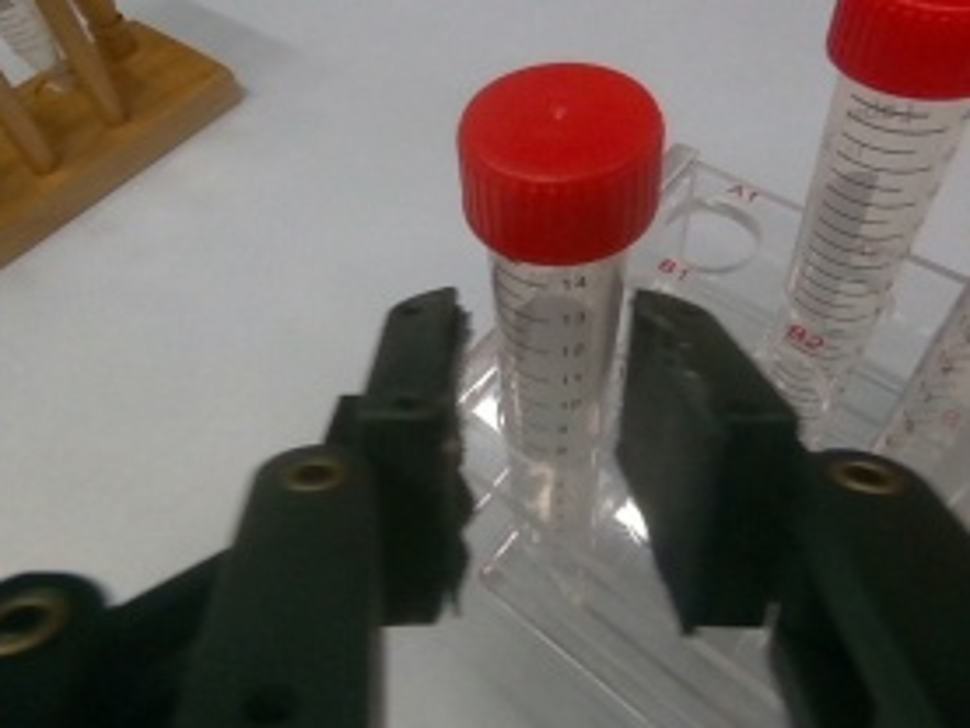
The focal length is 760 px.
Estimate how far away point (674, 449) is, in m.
0.082
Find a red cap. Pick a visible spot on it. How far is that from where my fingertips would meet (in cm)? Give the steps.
Where the fingertips would meet: pixel (528, 358), depth: about 11.2 cm
Red cap: pixel (558, 127), depth: about 7.3 cm
Ahead = object depth - fingertip depth = 7.3 - 11.2 = -3.9 cm
Right of the fingertips: about 0.0 cm
Down from the fingertips: about -2.5 cm
Straight-line distance = sqrt(ahead^2 + right^2 + down^2) = sqrt((-3.9)^2 + 0.0^2 + (-2.5)^2) = 4.6 cm
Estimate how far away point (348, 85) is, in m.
0.298
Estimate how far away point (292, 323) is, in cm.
22.8
